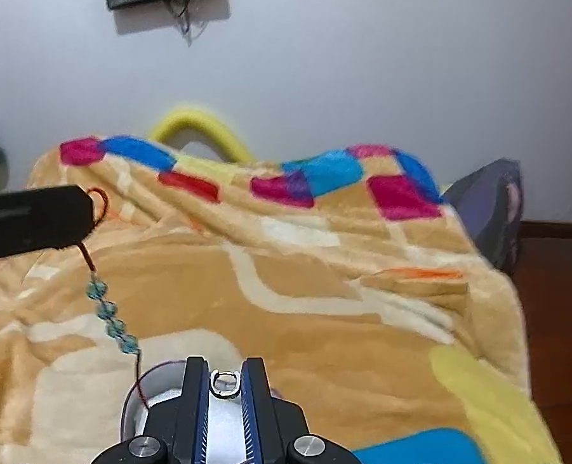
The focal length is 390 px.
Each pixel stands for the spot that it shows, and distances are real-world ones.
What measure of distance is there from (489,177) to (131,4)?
1.330m

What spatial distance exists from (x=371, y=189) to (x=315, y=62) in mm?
793

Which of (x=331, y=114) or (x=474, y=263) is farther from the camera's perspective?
(x=331, y=114)

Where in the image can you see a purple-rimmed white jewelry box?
[160,394]

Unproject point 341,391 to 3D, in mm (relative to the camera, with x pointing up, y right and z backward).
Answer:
(-104, 40, -245)

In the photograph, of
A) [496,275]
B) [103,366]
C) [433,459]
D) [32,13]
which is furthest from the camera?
[32,13]

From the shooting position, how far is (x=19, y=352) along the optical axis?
26.1 cm

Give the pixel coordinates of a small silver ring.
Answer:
(228, 384)

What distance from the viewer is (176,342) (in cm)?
28.1

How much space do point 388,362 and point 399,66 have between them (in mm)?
1226

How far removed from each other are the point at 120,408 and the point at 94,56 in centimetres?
139.5

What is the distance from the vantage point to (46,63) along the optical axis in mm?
1226

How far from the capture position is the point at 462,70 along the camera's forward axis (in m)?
1.228

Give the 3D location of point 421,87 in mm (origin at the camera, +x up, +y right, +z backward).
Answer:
(514, 495, -1275)

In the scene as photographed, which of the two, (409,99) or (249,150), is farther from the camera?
(249,150)

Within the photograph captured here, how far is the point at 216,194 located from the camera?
2.181ft

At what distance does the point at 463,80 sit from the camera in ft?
4.093

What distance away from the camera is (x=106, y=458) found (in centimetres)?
6.4

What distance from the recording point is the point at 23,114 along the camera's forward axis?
52.18 inches
